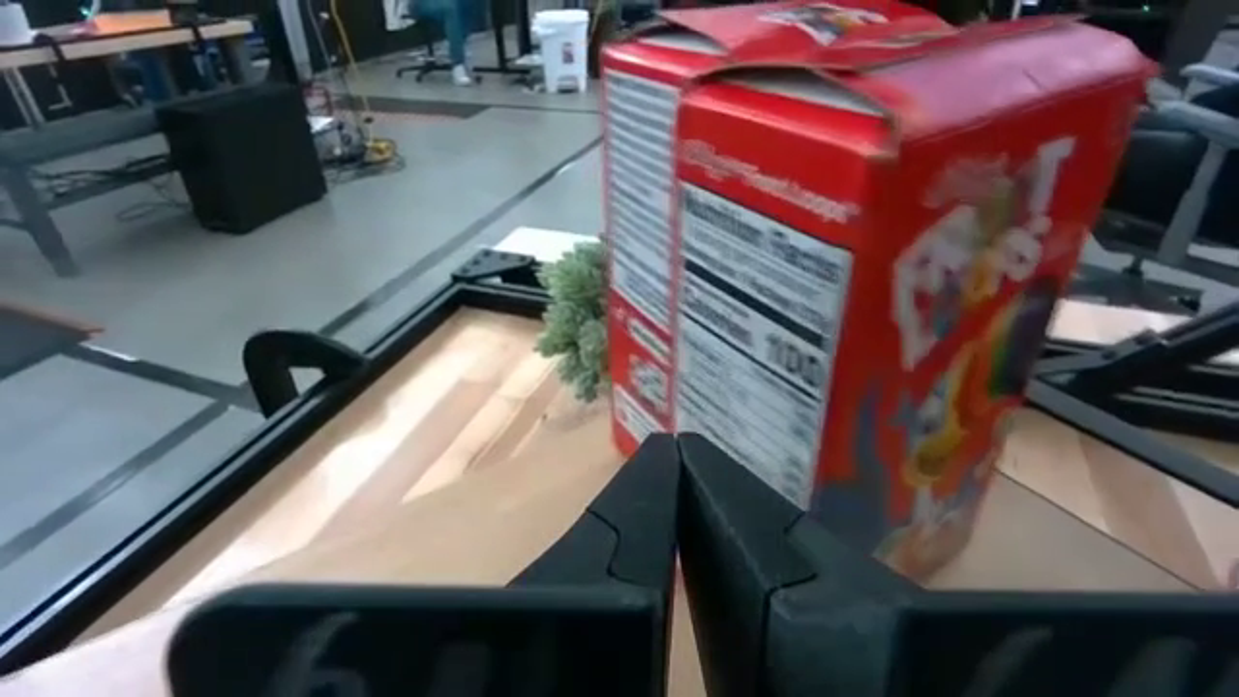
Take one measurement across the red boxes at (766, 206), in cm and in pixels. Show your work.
Actual size ≈ 10.0 cm
Edges: (604, 141), (1048, 319)
Size in the image = √((1048 - 604)² + (319 - 141)²) = 478 px
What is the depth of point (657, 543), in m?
0.067
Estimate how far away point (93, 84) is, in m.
3.093
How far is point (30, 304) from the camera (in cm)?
250.1
